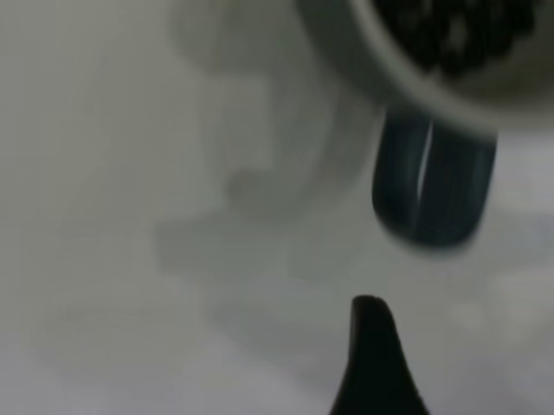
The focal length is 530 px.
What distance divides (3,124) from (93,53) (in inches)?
1.82

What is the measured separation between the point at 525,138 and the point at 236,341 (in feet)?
0.476

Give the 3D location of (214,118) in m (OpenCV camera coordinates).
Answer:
(-0.026, -0.037, 0.204)

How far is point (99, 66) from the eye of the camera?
199 millimetres

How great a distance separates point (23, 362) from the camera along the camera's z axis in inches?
9.48

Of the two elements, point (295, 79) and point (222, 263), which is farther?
point (222, 263)

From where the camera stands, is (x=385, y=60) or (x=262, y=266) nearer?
(x=385, y=60)

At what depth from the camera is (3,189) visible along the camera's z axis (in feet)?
0.706

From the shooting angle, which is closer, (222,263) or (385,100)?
(385,100)

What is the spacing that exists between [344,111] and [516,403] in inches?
6.09

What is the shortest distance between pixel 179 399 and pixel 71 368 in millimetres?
50

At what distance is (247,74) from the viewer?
7.83 inches

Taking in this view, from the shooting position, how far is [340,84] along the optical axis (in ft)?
0.652

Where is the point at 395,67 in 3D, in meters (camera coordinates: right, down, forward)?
(0.041, -0.053, 0.193)

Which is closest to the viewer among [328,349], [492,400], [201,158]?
[328,349]

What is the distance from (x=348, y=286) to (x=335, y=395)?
0.140 m

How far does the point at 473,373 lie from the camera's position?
23.7cm

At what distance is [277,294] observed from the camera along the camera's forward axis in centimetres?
22.7

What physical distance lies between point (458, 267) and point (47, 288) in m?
0.174

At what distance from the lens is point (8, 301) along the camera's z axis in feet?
0.758

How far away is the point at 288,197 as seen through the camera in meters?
0.214

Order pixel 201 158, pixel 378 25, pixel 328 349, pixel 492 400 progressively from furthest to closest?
1. pixel 492 400
2. pixel 201 158
3. pixel 378 25
4. pixel 328 349

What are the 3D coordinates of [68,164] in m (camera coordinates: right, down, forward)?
(-0.085, -0.020, 0.211)
